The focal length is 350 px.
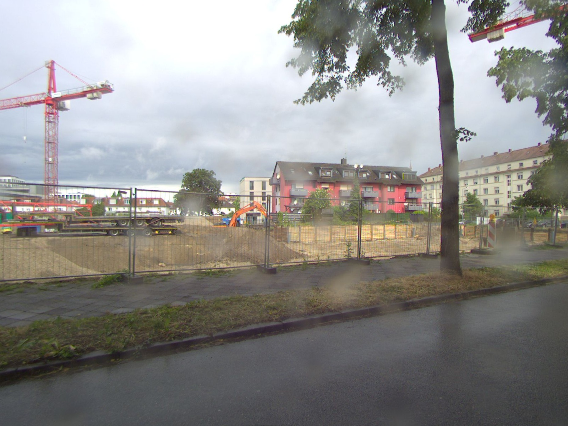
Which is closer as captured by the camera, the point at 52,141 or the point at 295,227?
the point at 295,227

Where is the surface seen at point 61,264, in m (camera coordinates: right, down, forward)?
(-12.46, 2.77, 19.04)

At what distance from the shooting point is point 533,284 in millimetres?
8790

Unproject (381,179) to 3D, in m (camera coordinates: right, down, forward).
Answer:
(21.71, -7.19, 78.94)

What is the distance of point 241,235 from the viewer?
34.6 meters

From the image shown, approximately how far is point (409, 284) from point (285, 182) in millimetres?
66274

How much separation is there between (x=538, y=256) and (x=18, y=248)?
23675mm

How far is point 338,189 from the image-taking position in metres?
75.9

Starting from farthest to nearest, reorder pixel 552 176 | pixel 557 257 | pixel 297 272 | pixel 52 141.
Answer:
pixel 52 141 → pixel 552 176 → pixel 557 257 → pixel 297 272

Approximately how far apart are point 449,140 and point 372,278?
3.51 m

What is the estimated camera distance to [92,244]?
1092 inches

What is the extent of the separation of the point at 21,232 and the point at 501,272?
113ft

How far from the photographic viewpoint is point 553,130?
17401 mm

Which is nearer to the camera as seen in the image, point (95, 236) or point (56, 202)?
point (95, 236)

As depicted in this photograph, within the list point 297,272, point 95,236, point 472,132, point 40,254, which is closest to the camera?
point 472,132

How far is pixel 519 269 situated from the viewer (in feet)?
31.7

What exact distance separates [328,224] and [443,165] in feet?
156

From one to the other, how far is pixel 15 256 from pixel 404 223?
2377 inches

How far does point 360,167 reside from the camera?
259ft

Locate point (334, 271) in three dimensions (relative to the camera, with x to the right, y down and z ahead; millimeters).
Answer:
(1333, 1472, 9218)

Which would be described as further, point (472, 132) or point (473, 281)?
point (473, 281)

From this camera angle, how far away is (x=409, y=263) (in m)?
10.9

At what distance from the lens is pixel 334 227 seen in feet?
184
